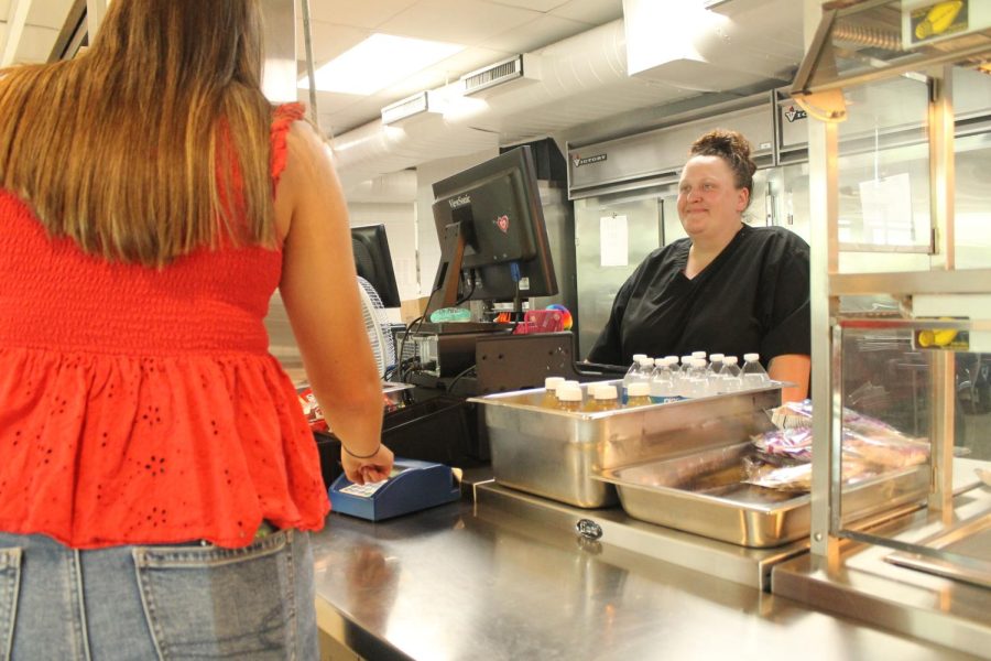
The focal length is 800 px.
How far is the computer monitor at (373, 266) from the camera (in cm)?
333.0
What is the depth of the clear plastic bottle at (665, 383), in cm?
164.5
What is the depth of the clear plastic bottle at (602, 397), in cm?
135.8
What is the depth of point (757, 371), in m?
1.652
